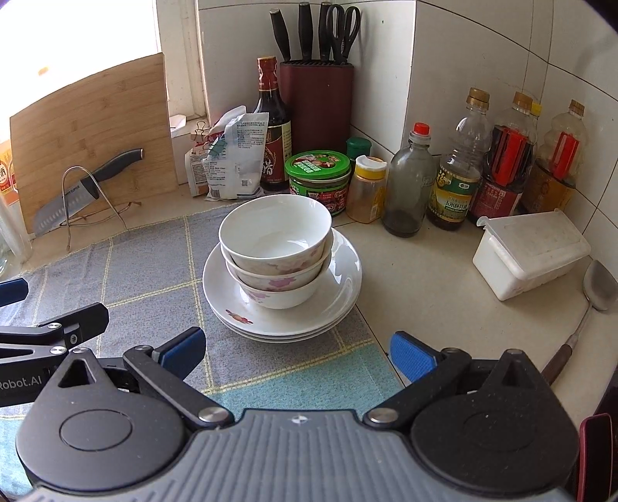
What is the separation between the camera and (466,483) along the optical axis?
0.031 metres

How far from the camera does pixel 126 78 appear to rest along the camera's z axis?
341 mm

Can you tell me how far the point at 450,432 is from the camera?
0.044 meters

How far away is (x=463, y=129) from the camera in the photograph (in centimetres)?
33.4

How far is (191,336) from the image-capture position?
12.3 centimetres

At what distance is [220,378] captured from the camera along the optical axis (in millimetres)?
277

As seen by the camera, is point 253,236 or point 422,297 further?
point 422,297

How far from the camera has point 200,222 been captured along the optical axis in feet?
1.509

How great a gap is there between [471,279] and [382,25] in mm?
403

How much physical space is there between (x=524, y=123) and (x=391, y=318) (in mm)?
378

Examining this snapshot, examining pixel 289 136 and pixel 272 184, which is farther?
pixel 272 184

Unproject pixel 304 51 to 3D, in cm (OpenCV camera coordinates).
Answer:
(1.1, -38.9, 42.0)

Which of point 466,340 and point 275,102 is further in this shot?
point 275,102

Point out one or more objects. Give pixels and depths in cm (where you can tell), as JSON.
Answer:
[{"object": "grey checked mat", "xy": [154, 270], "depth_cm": 38.5}, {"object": "white box", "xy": [531, 251], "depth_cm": 29.6}, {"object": "green-lidded jar", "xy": [317, 179], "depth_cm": 40.8}, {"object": "knife block", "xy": [317, 100], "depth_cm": 42.9}, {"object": "ladle", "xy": [595, 294]}]

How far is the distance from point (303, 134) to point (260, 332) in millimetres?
358

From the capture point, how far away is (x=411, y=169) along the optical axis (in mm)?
353

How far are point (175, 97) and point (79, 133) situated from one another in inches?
9.38

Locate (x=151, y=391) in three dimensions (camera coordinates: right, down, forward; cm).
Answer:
(-4.0, 3.5, 6.6)
